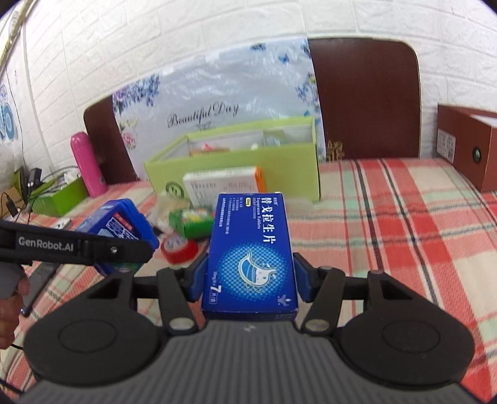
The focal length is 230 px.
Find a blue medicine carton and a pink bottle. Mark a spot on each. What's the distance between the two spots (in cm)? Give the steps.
Blue medicine carton: pixel (249, 282), depth ≈ 11.4 cm
Pink bottle: pixel (83, 153), depth ≈ 51.8 cm
Offset across the image ≈ 49.5 cm
Depth offset = 51.8 - 11.4 = 40.4 cm
Distance = √(offset across the image² + depth offset²) = √(49.5² + 40.4²) = 63.9 cm
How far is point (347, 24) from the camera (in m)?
0.31
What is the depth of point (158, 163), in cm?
34.5
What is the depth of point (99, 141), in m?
0.56
